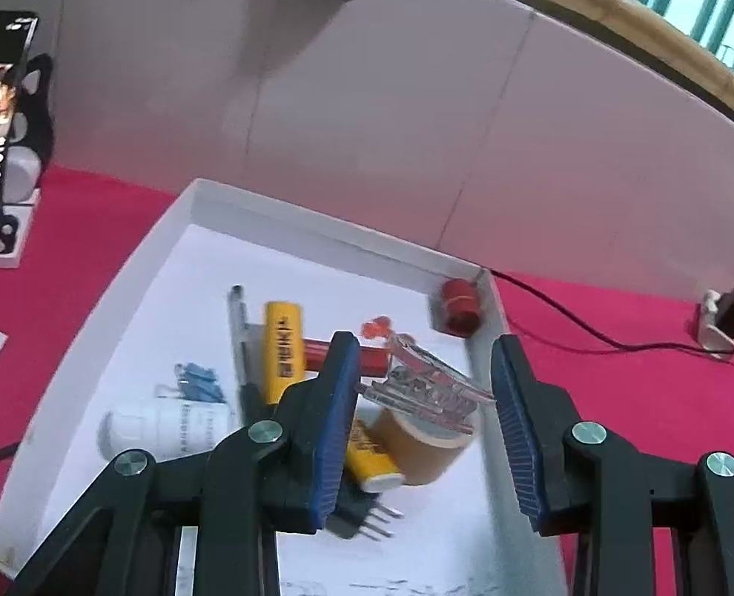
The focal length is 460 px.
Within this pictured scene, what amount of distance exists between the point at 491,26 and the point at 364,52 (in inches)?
4.11

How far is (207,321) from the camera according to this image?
289mm

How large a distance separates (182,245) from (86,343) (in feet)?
0.457

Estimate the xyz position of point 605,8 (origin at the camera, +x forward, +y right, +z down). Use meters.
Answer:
(0.314, 0.214, -0.262)

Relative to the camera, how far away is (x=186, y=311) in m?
0.289

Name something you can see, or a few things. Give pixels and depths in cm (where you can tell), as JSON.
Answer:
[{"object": "pink counter", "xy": [690, 422], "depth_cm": 34.2}, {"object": "clear plastic clip", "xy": [425, 392]}, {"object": "stand", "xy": [34, 113]}, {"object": "brown tape roll", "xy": [422, 439], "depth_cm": 21.6}, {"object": "shallow white cardboard tray", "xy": [310, 216], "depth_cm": 35.0}]

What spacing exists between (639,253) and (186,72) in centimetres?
50.7

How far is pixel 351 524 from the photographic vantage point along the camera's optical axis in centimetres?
20.5

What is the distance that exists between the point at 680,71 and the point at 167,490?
543 millimetres

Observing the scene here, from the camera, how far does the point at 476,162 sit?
0.384 m

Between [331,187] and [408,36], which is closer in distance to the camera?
[408,36]

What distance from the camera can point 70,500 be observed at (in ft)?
0.568

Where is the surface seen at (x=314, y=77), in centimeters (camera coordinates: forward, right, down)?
(32.7, -4.5, -17.0)

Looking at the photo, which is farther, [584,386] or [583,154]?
[583,154]

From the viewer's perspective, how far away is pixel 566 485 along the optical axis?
0.068 meters

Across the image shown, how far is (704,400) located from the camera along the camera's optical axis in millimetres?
370

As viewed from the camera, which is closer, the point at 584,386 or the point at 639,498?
the point at 639,498

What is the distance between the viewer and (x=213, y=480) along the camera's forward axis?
6.9cm
